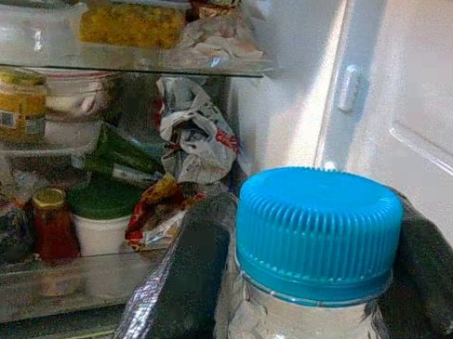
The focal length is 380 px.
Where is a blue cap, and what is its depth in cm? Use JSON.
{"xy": [317, 232], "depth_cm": 6.0}
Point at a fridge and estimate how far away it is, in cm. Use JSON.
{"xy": [419, 77], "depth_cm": 23.3}
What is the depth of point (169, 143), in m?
0.524
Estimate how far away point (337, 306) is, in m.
0.065
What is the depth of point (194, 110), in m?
0.506
